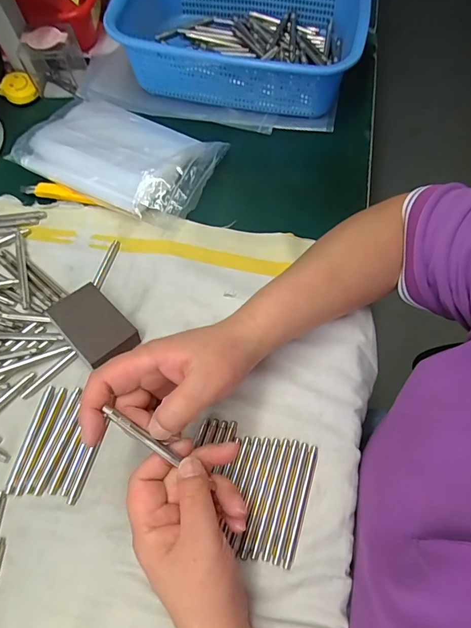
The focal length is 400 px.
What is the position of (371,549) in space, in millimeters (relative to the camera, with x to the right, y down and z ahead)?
(97, 167, 265)

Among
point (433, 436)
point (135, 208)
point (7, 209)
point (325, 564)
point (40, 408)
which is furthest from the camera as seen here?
point (7, 209)

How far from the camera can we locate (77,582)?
0.972ft

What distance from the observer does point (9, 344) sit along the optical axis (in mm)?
389

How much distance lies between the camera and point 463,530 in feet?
0.715

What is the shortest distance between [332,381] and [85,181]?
334mm

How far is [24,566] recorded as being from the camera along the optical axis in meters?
0.304

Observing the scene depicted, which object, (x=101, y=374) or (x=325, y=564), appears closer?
(x=101, y=374)

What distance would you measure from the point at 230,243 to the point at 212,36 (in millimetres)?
332

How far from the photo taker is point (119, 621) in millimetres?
283

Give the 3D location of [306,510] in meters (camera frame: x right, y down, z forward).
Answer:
(0.057, 0.158, 0.305)

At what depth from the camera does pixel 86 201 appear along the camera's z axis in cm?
46.3

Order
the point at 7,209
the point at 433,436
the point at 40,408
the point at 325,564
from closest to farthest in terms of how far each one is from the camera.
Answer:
the point at 433,436
the point at 325,564
the point at 40,408
the point at 7,209

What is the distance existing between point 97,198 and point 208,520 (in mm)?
352

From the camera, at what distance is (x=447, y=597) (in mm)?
203

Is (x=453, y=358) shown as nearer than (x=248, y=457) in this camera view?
Yes

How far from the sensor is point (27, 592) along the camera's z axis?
295mm

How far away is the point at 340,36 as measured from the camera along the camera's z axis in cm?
54.5

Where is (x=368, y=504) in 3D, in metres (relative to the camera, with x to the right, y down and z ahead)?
(0.102, 0.146, 0.289)

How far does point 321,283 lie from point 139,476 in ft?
0.646

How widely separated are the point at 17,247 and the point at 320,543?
41.1 cm

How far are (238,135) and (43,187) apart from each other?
0.756ft

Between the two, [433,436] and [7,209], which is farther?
[7,209]
